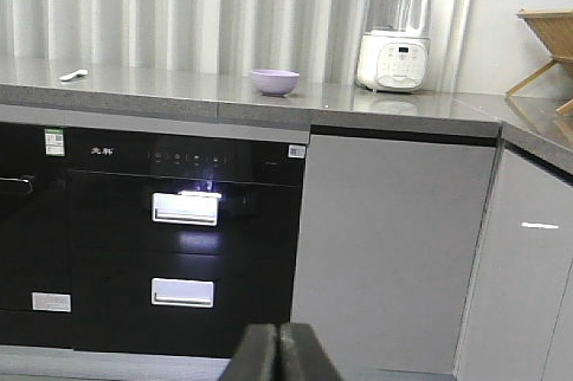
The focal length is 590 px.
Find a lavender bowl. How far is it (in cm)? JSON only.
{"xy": [271, 82], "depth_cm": 151.3}
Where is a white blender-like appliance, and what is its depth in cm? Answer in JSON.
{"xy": [392, 64], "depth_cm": 178.3}
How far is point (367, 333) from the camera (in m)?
1.636
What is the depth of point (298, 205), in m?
1.501
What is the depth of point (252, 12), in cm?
192.1
